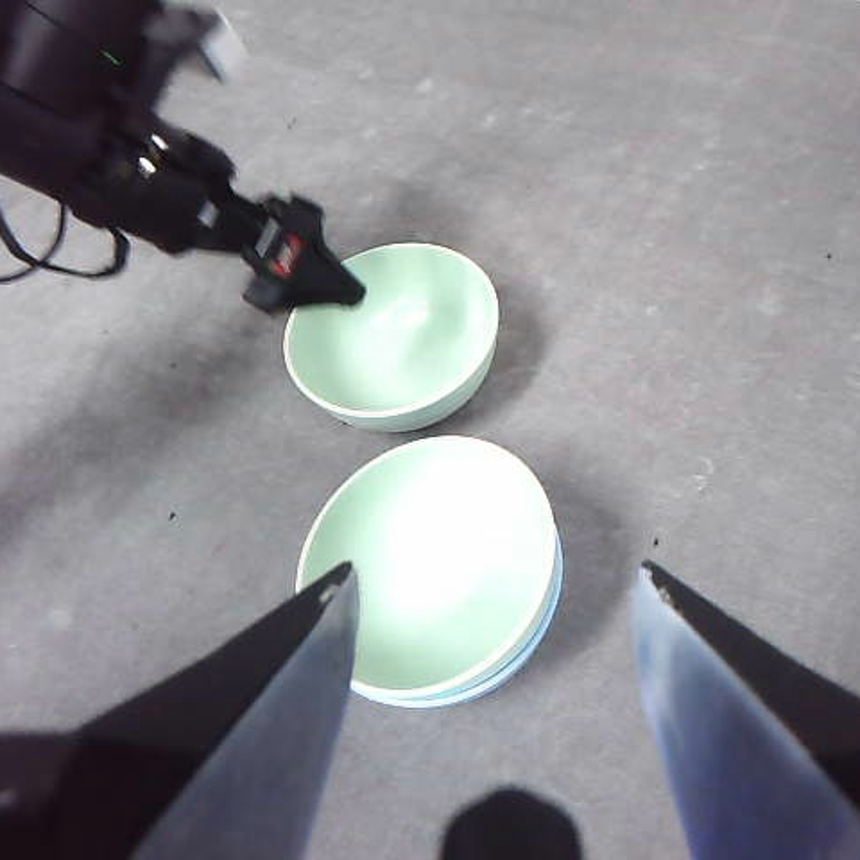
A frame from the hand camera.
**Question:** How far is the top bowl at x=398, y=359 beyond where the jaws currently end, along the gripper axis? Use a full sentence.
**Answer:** The gripper's remaining advance to be level with the top bowl at x=398, y=359 is 40.3 centimeters.

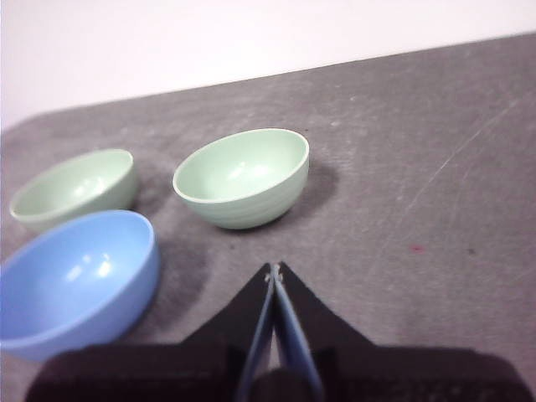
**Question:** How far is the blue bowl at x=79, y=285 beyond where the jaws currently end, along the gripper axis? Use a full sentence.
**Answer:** The gripper's remaining advance to be level with the blue bowl at x=79, y=285 is 17.7 centimeters.

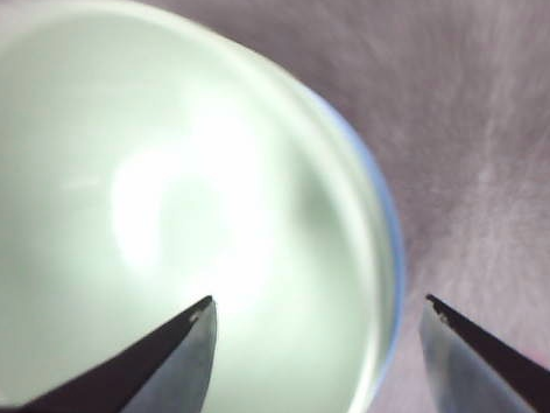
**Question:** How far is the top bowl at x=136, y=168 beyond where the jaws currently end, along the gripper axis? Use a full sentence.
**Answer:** The gripper's remaining advance to be level with the top bowl at x=136, y=168 is 8.5 centimeters.

